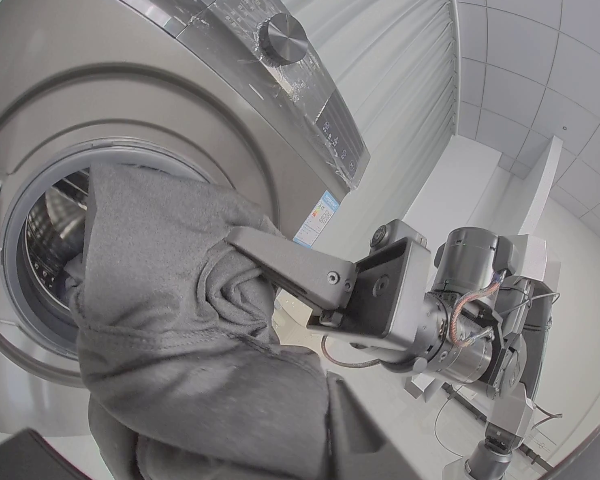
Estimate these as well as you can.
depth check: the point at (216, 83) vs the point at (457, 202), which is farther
The point at (457, 202)
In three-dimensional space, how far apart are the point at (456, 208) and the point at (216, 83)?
~2.88 m
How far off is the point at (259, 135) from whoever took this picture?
~0.25 m
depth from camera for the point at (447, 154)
~2.41 m
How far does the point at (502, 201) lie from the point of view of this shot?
~2.03 m
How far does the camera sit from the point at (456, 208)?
~2.22 m
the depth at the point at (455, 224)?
~2.17 m
